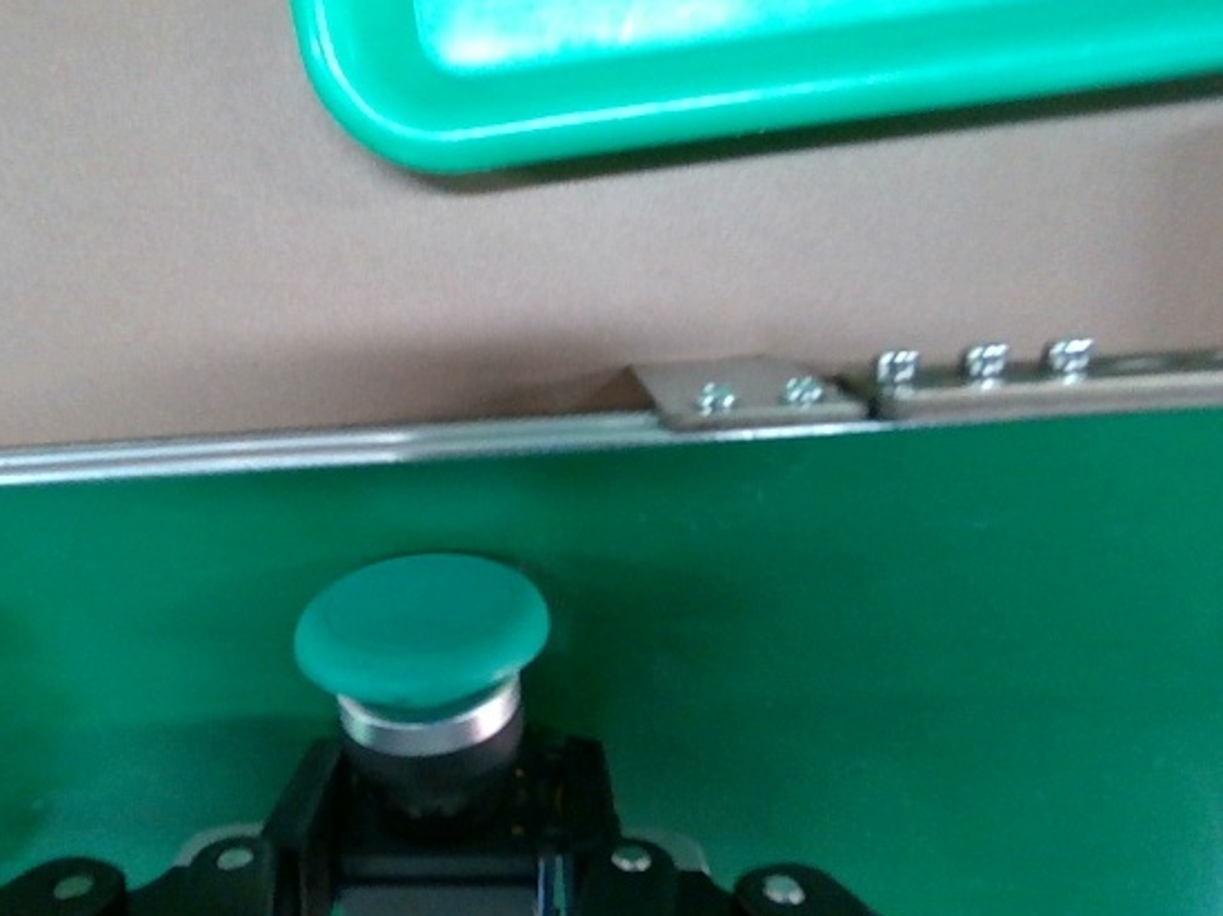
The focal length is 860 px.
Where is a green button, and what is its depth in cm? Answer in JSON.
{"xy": [425, 630], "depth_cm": 13.3}
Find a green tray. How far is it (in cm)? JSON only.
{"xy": [470, 54], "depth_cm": 19.1}
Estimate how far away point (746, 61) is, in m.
0.179
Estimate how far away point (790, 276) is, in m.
0.201
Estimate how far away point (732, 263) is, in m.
0.201
